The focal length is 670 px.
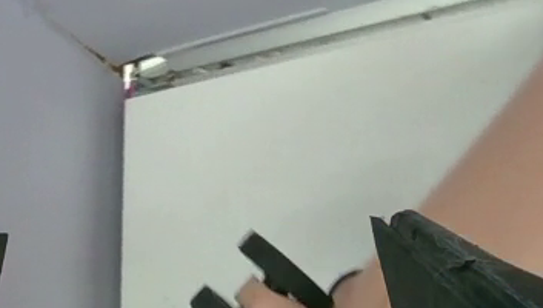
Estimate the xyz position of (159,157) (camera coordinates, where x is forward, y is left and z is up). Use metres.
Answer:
(0.597, 0.102, -0.003)

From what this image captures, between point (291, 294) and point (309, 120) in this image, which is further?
point (309, 120)

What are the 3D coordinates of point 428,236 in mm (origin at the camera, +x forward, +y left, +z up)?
(126, -29, -15)

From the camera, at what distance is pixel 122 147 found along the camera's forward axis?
623 millimetres

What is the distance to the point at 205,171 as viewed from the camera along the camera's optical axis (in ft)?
1.883

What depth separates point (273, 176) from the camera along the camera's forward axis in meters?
0.550

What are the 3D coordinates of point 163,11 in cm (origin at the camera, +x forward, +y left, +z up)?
(57.4, 9.5, 12.4)

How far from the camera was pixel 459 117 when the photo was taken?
511mm

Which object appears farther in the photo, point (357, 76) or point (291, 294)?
point (357, 76)

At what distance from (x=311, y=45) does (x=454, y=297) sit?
50.4cm

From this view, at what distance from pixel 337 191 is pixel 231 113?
123 mm

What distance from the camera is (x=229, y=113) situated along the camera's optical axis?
1.919 feet

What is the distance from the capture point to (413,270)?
5.09 inches

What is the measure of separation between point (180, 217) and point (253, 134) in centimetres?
9.4

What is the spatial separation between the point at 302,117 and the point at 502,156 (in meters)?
0.295

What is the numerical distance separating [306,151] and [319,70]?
7.3 cm

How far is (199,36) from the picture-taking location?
617 millimetres

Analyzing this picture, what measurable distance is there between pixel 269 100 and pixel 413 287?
0.451 m

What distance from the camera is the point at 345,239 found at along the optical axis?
51.0cm

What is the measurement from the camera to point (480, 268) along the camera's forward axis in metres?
0.106

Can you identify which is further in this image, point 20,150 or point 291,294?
point 20,150
